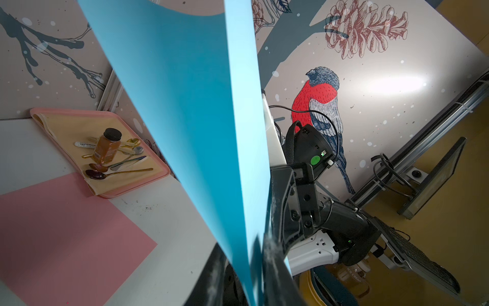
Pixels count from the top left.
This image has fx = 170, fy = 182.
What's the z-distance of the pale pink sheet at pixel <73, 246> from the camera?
35.9 centimeters.

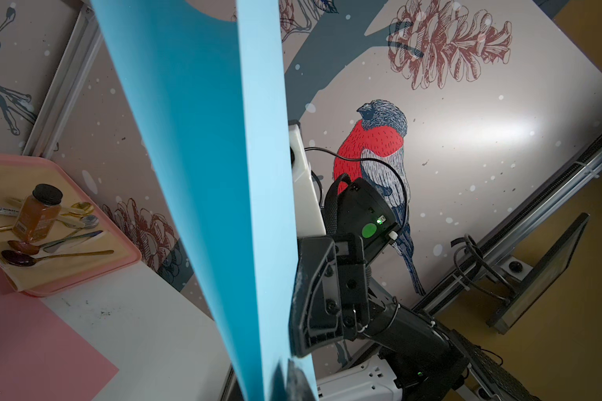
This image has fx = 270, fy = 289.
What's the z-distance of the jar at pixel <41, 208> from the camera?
48.7 centimeters.

